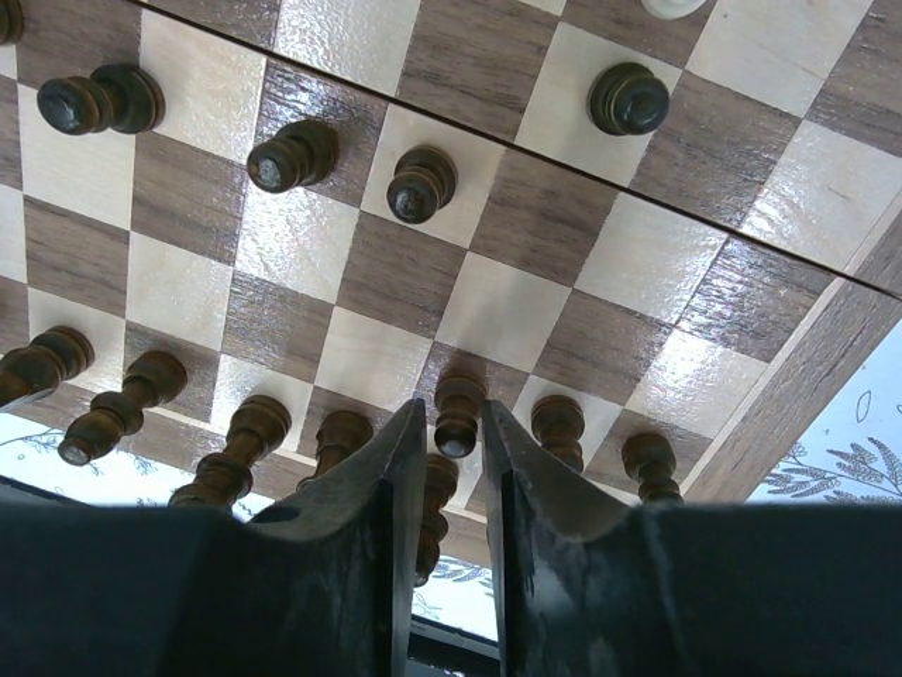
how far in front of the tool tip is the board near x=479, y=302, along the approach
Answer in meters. 0.028 m
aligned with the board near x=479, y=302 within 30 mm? yes
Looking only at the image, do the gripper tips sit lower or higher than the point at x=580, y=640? higher
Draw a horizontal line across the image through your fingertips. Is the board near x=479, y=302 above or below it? above
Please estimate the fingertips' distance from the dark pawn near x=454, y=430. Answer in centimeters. 0.4 cm
